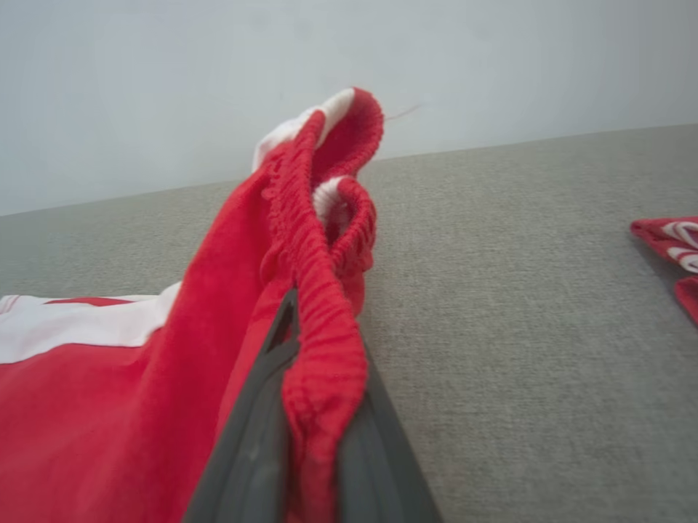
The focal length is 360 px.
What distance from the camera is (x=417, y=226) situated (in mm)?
219

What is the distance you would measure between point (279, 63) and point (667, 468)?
0.43 meters

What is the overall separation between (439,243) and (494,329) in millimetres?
62

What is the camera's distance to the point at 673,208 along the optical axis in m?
0.21

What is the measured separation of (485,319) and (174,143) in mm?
453

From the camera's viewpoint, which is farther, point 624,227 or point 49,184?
point 49,184

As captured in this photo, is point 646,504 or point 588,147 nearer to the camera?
point 646,504

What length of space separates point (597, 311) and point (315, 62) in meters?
0.35

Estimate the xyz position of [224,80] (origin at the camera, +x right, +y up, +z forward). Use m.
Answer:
(-0.143, 0.208, 0.399)

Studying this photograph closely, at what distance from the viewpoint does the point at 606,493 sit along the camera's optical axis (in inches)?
4.43

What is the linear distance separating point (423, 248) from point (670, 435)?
4.87 inches

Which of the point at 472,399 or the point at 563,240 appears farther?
the point at 563,240

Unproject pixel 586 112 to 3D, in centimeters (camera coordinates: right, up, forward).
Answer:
(25.0, 15.7, 38.6)

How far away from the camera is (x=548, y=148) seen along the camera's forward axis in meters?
0.29

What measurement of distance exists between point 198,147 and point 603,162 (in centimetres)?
43.5

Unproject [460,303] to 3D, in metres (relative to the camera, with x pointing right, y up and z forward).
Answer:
(0.052, -0.020, 0.171)

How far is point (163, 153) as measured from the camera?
46.9 cm

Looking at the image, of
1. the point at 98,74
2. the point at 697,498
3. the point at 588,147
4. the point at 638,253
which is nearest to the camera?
the point at 697,498

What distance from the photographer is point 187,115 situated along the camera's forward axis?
43.0 cm

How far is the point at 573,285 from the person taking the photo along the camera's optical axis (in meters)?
0.17

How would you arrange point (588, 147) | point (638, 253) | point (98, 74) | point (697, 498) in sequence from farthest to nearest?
point (98, 74) > point (588, 147) > point (638, 253) > point (697, 498)

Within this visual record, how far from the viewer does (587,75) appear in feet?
1.19

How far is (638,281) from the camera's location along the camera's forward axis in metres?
0.17
